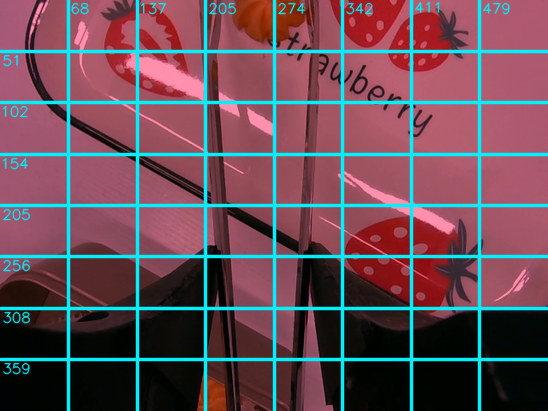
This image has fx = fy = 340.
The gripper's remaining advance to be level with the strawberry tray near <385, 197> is 5.7 cm.
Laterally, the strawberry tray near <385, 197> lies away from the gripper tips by 7.3 cm right.
